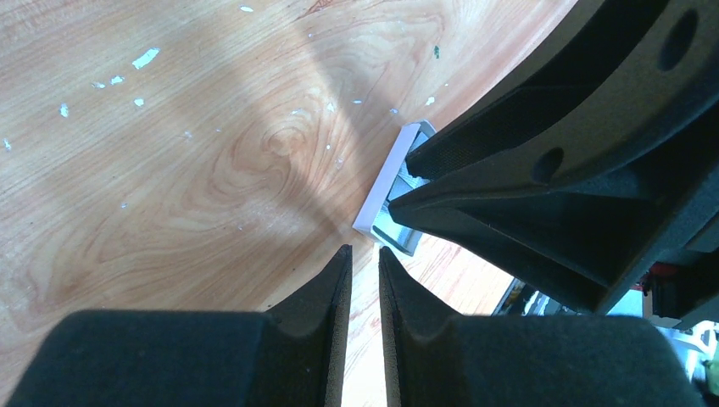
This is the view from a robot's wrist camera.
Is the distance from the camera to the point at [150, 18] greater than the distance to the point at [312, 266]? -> no
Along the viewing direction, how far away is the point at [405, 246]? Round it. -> Looks like 0.16 meters.
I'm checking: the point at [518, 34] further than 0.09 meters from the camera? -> yes
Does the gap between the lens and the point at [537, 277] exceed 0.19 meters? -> no
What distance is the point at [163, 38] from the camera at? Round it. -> 0.11 meters, roughly.
